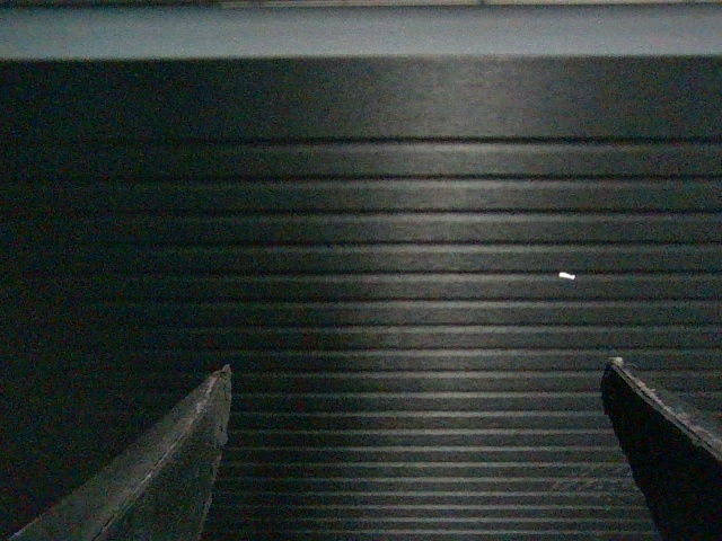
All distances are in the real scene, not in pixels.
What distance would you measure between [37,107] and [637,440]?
31.5 centimetres

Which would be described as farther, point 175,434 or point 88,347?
point 88,347

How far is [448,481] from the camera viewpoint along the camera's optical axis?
418 mm

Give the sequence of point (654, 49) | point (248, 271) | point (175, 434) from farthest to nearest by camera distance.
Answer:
point (248, 271) > point (654, 49) > point (175, 434)

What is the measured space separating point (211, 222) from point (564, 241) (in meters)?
0.226

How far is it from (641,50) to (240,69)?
0.694ft

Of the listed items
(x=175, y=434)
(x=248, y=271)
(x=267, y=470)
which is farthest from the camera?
(x=267, y=470)

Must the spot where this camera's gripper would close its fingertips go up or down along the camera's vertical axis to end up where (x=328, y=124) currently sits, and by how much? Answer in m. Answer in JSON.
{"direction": "up", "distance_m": 0.110}

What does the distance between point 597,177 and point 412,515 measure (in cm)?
35.7

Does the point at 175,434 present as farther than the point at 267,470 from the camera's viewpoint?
No

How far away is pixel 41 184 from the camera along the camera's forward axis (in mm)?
275

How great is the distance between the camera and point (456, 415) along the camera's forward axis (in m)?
0.372

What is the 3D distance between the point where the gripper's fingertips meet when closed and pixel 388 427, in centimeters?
29.8

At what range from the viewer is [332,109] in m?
0.252

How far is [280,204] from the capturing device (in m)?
0.280

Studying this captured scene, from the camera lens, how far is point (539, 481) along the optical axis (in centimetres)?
41.4

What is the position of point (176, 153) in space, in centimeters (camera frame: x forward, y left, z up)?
(26.5, 11.3, 7.4)

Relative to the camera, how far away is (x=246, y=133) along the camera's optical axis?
0.848ft

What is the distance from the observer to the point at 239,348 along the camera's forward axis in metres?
0.334

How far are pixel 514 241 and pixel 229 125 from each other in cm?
18.9

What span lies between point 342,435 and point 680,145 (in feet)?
1.043

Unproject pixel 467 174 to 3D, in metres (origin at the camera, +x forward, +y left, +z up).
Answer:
(0.271, -0.059, 0.063)

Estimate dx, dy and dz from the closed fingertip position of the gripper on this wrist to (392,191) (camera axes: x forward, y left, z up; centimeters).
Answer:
(17.6, -0.5, 7.7)

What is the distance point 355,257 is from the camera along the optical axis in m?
0.298

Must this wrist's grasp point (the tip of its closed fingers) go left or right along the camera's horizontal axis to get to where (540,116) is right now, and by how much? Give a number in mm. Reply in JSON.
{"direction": "right", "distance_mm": 87}

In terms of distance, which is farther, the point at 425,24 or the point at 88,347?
the point at 88,347

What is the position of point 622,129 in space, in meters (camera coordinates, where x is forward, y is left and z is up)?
(0.255, -0.143, 0.085)
